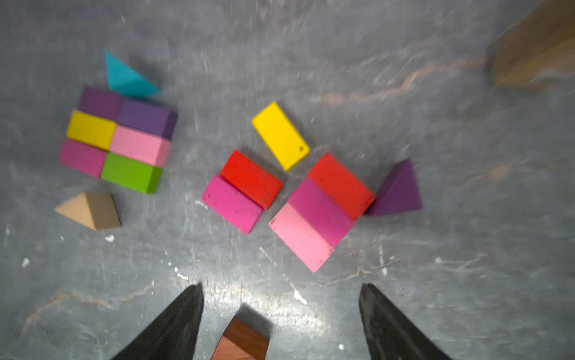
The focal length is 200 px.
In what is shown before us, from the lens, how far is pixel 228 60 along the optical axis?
9.18 inches

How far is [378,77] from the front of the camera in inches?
8.22

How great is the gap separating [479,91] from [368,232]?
0.545 ft

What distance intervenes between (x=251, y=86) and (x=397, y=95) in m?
0.154

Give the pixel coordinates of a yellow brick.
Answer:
(281, 135)

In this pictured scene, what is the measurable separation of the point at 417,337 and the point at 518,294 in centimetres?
20.5

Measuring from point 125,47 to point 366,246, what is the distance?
0.357m

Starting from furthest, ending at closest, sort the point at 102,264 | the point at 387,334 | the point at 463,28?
the point at 102,264, the point at 463,28, the point at 387,334

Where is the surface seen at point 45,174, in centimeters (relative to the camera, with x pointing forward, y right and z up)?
(25.1, -29.4, 0.6)

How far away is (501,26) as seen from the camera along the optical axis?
0.198 metres

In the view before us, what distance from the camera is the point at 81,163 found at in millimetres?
228

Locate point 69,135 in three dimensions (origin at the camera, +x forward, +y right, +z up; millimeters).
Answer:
(234, -246, 47)

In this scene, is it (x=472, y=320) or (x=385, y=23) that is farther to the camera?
(x=385, y=23)

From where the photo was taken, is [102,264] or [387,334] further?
[102,264]

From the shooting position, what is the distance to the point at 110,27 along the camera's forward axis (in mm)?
259

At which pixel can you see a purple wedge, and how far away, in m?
(397, 191), 0.170 m

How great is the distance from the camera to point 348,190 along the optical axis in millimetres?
188

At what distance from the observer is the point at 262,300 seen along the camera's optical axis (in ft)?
0.668

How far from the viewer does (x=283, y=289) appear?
202 mm
